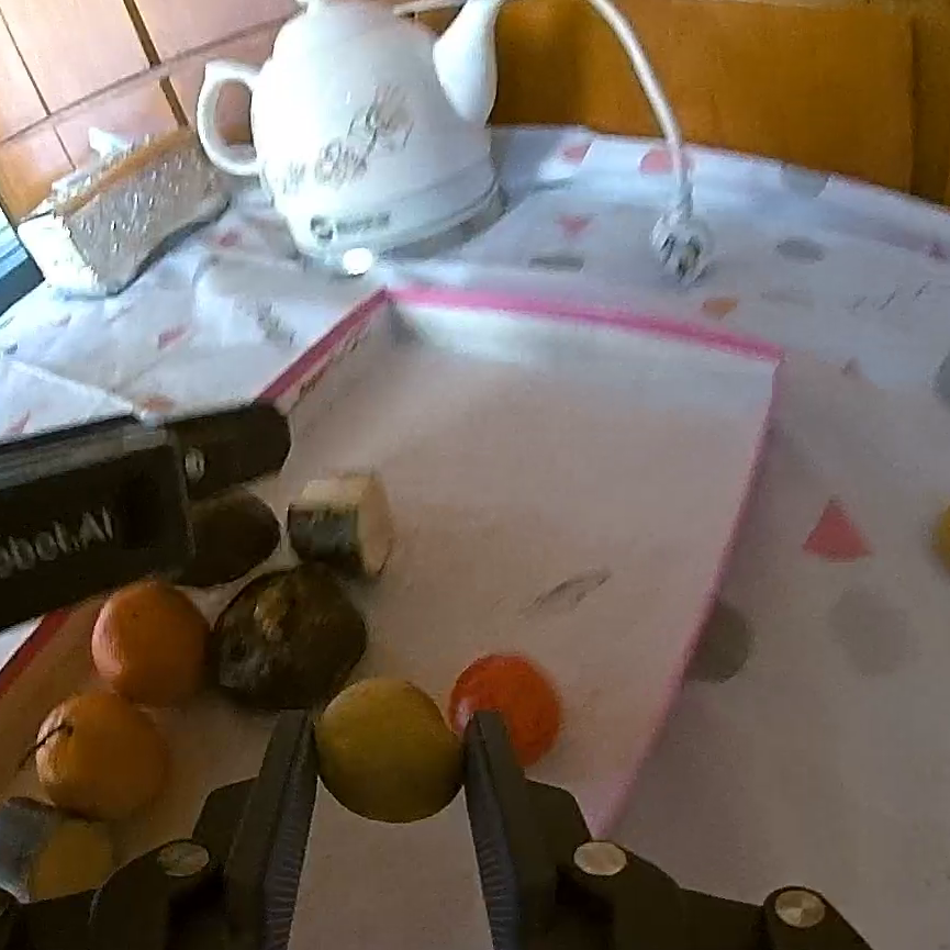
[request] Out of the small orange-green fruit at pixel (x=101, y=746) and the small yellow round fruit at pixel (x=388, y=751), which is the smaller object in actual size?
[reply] small yellow round fruit
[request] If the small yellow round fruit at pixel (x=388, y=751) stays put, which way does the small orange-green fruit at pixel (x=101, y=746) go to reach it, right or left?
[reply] right
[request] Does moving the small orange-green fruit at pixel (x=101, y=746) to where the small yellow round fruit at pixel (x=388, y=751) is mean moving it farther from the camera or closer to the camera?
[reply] closer
